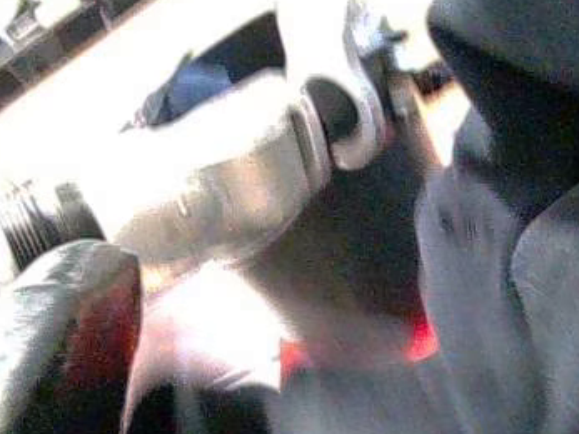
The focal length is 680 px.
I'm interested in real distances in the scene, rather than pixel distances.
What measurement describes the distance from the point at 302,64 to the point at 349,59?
0.076ft

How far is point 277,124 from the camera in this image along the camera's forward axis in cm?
31.2

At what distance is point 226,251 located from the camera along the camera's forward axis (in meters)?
0.329

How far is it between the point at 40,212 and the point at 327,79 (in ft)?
0.480

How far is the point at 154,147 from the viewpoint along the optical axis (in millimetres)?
308

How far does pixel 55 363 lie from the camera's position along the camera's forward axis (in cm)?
6.6

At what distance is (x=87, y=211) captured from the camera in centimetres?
29.2

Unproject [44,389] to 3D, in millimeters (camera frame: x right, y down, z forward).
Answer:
(-23, 16, 63)

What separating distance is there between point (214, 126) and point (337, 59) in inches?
2.78

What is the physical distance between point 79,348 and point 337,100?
10.86 inches

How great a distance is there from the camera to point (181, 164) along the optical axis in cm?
30.2

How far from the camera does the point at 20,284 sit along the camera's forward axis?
0.266 ft

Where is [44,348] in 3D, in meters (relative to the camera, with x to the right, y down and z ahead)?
(-0.024, 0.013, 0.067)

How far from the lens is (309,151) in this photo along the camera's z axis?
0.326 metres

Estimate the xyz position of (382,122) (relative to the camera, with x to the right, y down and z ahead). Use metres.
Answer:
(0.048, -0.048, 0.348)

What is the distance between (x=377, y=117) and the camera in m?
0.345
